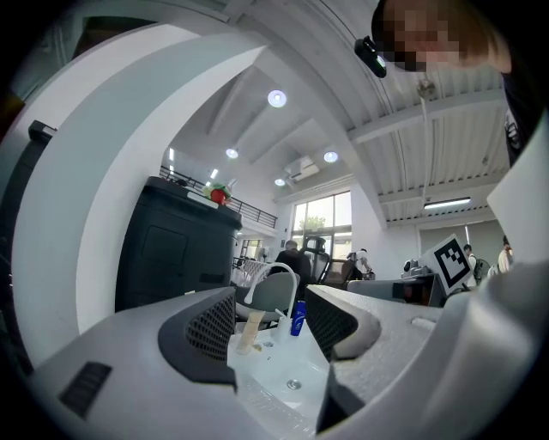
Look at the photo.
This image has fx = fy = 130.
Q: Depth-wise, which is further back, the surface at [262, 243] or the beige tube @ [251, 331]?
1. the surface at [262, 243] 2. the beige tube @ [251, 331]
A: 1
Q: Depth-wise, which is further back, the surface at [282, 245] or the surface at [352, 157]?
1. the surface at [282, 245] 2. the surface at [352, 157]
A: 1
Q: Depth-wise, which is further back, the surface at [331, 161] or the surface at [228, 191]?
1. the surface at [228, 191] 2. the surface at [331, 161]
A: 2
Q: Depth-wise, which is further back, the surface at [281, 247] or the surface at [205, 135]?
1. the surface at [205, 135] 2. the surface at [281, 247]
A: 2
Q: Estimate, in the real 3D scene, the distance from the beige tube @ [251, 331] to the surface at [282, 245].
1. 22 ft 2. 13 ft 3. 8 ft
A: 1
